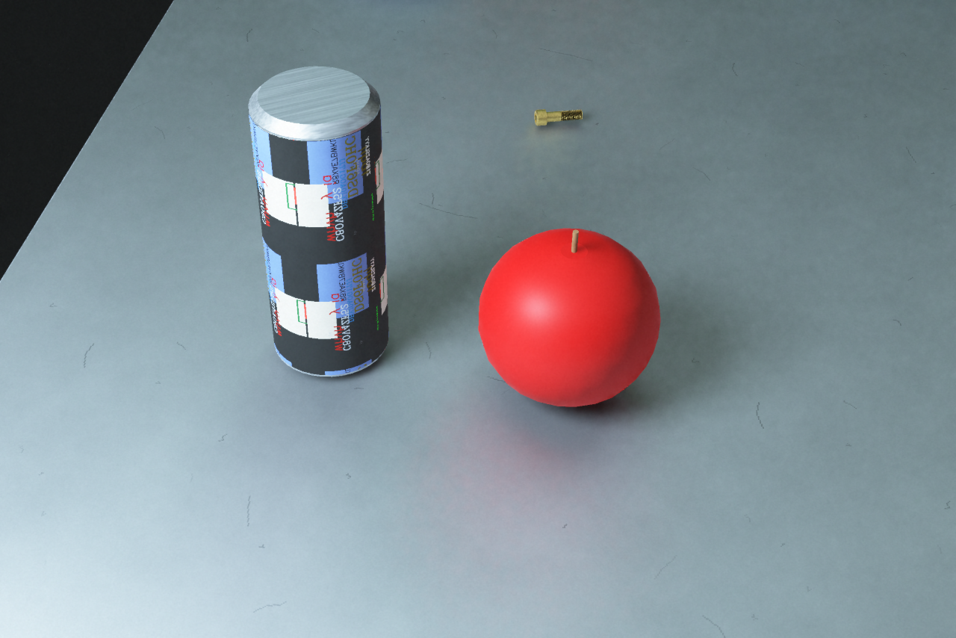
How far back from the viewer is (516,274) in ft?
1.818

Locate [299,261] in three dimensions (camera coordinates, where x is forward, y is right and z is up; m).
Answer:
(0.555, -0.075, 0.024)

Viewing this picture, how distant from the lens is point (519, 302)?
548mm

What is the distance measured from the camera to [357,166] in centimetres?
53.0

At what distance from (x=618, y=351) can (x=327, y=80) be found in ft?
0.535

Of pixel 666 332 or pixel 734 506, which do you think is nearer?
pixel 734 506

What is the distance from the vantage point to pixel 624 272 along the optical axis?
0.554m

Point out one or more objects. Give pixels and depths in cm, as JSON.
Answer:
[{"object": "can", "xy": [322, 217], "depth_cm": 53.8}]

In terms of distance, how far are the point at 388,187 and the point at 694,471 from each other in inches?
9.84

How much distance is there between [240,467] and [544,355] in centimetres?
13.7

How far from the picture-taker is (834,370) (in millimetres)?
611

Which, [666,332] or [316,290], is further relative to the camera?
[666,332]

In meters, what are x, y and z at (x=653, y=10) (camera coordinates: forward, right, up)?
(0.877, 0.116, 0.204)

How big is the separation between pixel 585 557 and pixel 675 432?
0.083 metres

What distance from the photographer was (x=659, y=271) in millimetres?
664

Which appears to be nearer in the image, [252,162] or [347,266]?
[347,266]

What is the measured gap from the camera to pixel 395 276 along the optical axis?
65.8 cm

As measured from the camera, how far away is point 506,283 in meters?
0.556
